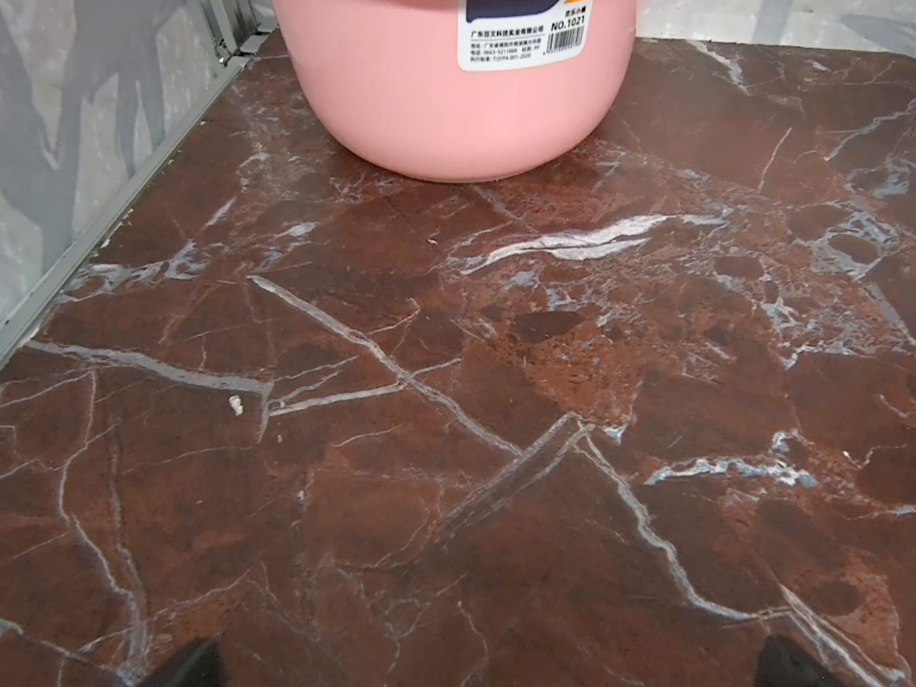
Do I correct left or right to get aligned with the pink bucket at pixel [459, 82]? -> Left
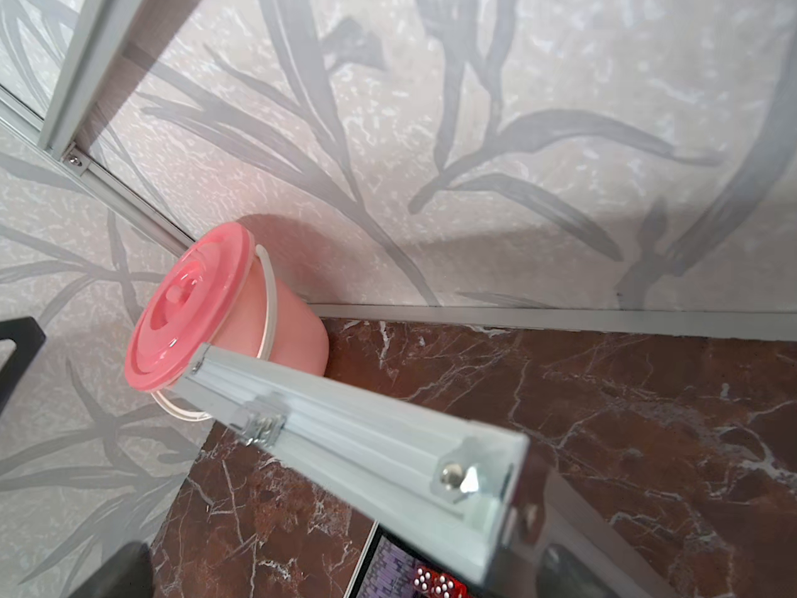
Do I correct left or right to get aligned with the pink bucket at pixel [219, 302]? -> Left
